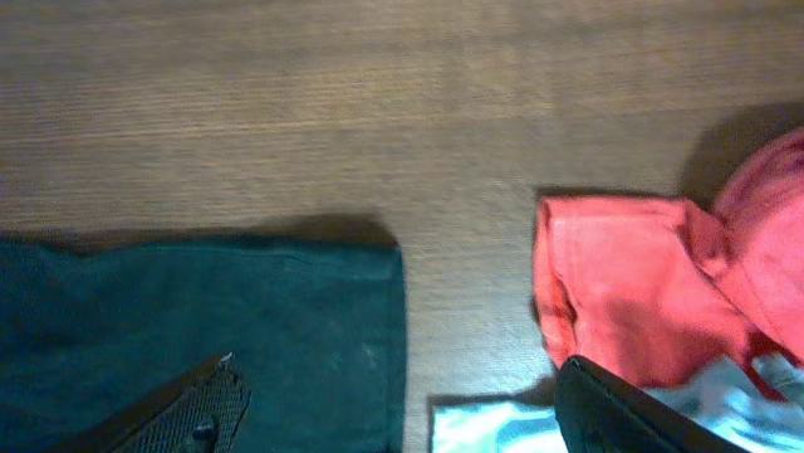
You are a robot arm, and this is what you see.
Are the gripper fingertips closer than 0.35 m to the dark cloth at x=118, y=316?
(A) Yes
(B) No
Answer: (A)
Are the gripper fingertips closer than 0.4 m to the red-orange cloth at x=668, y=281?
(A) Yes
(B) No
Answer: (A)
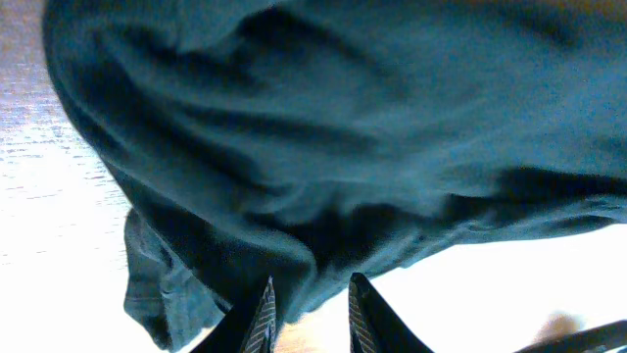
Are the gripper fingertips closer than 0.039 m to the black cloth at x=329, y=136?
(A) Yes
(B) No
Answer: (B)
